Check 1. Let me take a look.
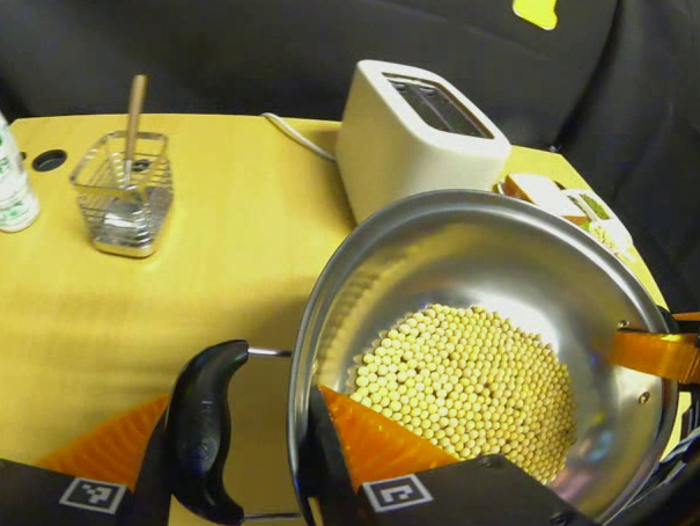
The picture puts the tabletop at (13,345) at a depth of 214 millimetres.
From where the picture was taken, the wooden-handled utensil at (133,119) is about 293 millimetres away.
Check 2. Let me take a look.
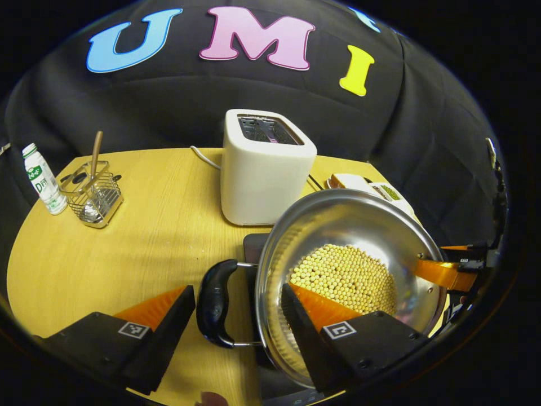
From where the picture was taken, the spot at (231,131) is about 219 millimetres away.
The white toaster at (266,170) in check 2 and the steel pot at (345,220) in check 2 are 133 millimetres apart.
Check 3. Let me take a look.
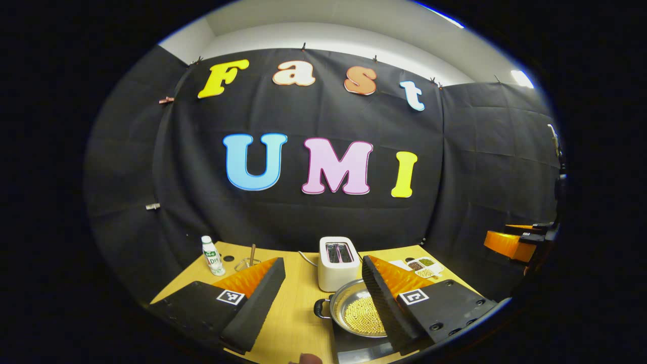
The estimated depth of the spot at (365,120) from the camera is 774 millimetres.
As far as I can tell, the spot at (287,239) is 794 millimetres from the camera.
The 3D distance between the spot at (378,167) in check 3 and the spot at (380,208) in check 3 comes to 245 millimetres.
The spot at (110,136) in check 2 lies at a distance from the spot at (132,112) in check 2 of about 128 millimetres.
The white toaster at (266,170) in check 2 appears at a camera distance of 215 millimetres.
